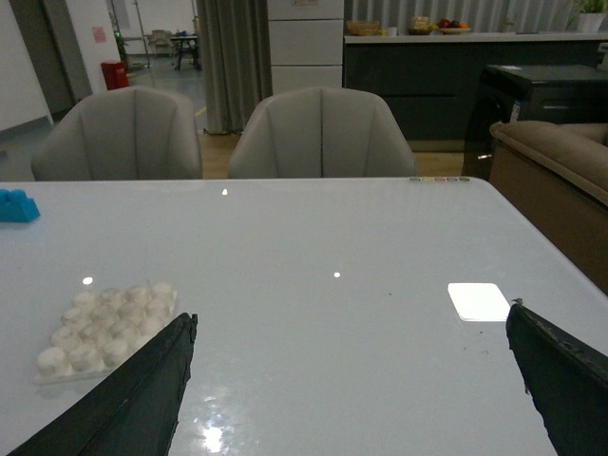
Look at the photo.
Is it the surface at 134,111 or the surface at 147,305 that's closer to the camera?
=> surface at 147,305
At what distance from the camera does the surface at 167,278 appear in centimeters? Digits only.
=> 55.5
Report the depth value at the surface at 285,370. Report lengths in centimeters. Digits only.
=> 40.9
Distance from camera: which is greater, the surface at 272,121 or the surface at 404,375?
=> surface at 272,121
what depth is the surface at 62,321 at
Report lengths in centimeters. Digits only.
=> 44.0
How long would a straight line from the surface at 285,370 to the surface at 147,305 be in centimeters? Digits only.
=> 18.9
